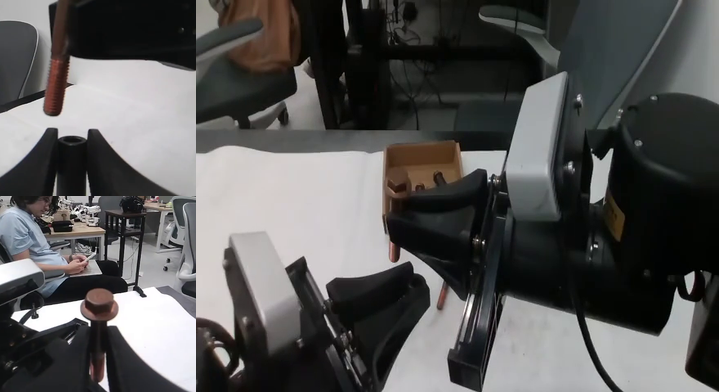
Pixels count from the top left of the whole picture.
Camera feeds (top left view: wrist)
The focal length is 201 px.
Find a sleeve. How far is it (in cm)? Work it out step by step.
Pixel: (71, 159)
Edges: (57, 165), (86, 166)
Apparent size = √((86 - 57)² + (166 - 165)²) = 29 px
Actual size ≈ 1.5 cm
Depth = focal length × actual size / apparent size = 201 × 1.5 / 29 = 10.4 cm
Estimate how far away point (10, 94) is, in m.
1.019
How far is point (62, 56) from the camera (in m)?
0.081
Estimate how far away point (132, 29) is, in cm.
8.5
